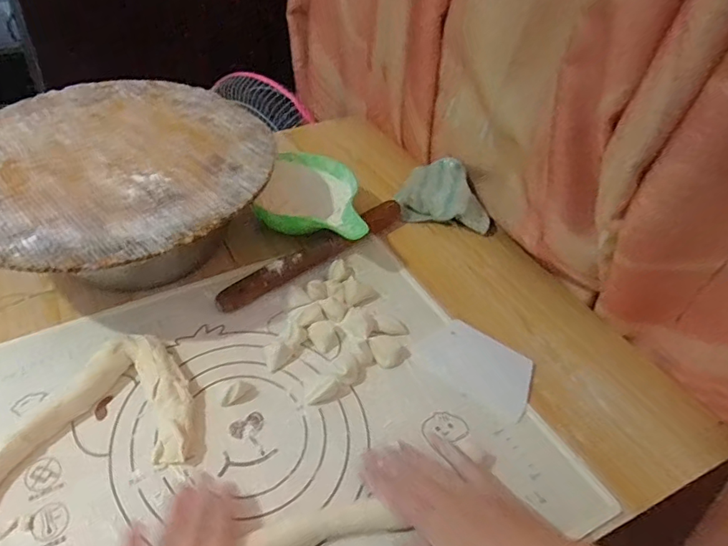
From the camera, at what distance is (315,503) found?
1.310ft

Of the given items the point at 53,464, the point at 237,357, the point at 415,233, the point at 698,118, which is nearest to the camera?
the point at 53,464

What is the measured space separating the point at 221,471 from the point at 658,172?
47.7 cm

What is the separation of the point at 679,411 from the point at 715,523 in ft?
0.335

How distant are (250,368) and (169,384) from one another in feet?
0.281

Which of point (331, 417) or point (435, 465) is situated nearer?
point (435, 465)

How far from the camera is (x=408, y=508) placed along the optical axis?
38.7cm

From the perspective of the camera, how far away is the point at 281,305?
546 millimetres

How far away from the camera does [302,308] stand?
538 millimetres

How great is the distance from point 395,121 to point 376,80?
7.3cm

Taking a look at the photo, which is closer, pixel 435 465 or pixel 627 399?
pixel 435 465

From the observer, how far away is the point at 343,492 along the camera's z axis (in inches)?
16.03

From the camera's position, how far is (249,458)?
0.423 metres

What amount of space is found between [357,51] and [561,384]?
60.5 cm

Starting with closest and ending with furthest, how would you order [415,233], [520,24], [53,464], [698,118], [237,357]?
[53,464], [698,118], [237,357], [520,24], [415,233]

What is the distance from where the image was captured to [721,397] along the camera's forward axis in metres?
0.529

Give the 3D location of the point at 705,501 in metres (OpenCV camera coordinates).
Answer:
(0.322, 0.221, 0.527)

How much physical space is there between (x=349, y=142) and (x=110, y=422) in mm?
581

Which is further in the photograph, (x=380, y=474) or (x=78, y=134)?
(x=78, y=134)

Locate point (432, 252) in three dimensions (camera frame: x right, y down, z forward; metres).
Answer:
(0.084, -0.026, 0.658)

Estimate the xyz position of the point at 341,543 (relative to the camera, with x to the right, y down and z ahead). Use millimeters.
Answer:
(-19, 213, 382)

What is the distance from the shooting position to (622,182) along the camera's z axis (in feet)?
1.632

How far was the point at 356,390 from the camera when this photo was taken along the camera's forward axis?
0.491 metres
